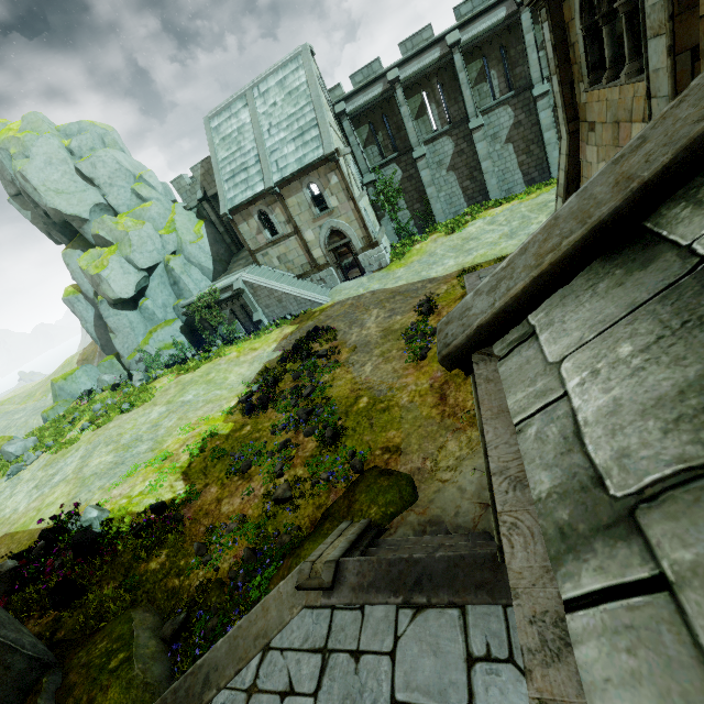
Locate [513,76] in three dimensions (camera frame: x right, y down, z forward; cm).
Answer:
(952, -1628, 2080)

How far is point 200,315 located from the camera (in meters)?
25.3

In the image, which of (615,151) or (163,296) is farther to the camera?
(163,296)

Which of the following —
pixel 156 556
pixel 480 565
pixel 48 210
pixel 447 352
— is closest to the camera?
pixel 447 352

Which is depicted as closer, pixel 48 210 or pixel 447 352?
pixel 447 352

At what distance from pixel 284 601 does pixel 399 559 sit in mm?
2126

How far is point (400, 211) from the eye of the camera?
1011 inches

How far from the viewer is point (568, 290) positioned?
2.21 meters

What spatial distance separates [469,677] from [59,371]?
74.5m

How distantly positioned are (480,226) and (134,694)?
915 inches

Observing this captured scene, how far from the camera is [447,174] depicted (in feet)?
78.5

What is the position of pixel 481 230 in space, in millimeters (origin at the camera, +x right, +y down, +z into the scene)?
(7585, -7133, 20656)

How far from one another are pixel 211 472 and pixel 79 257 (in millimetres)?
22381

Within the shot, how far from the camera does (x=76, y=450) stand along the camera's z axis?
671 inches

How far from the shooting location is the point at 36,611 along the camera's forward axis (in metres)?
8.55

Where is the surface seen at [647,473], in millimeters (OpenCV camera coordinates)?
(1022, 421, 1218)

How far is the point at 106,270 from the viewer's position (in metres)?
24.1

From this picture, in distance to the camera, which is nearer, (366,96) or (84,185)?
(366,96)

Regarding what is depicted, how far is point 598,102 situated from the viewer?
25.4 feet

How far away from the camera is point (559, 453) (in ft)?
5.18

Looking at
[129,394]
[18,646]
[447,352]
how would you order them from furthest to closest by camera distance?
[129,394], [18,646], [447,352]

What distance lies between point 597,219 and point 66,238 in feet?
120

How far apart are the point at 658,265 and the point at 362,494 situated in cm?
776
